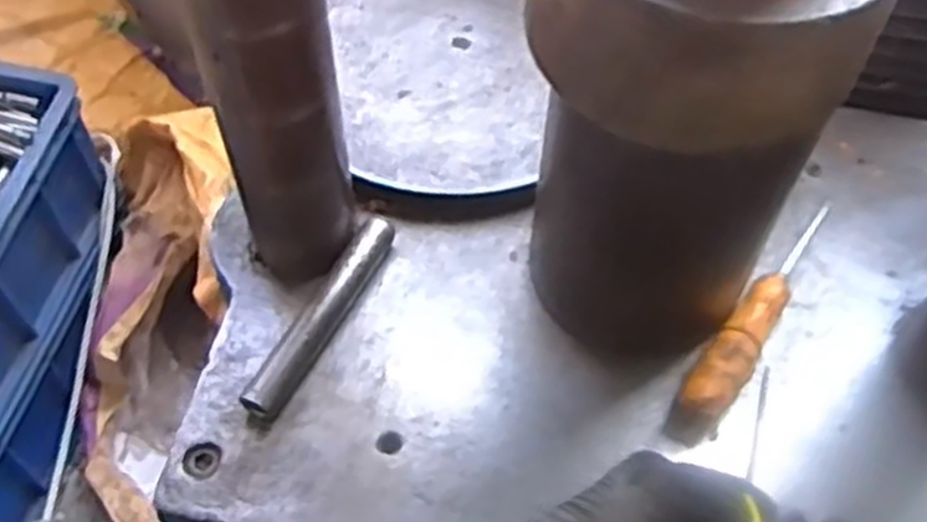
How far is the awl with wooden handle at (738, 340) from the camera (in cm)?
55.5
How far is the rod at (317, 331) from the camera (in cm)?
54.7
